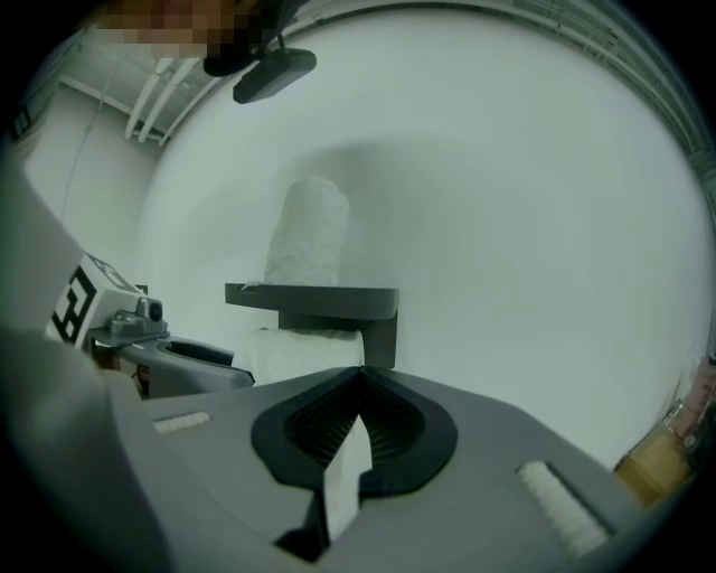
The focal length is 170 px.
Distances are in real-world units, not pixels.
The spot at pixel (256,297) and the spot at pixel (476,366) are 23.7 cm apart.
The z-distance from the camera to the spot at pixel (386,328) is 18.6 cm.
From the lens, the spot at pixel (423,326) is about 17.8 cm away.
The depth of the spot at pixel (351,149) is 20.4 cm.
